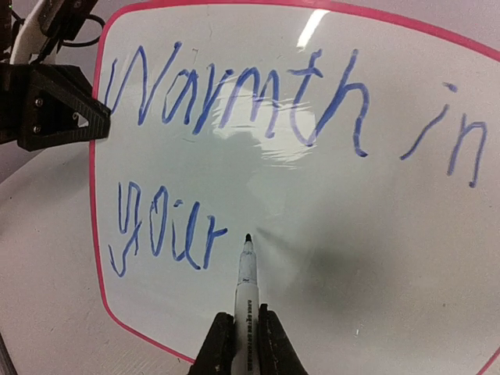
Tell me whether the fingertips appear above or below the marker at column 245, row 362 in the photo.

In the photo, the fingertips are above the marker at column 245, row 362.

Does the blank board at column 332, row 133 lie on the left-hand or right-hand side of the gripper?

I'd say right.

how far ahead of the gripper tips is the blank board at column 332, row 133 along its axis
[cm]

Roughly 6.3 cm ahead of the tips.

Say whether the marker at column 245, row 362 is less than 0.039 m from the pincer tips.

Yep

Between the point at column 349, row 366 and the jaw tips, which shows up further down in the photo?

In the photo, the point at column 349, row 366 appears further down.

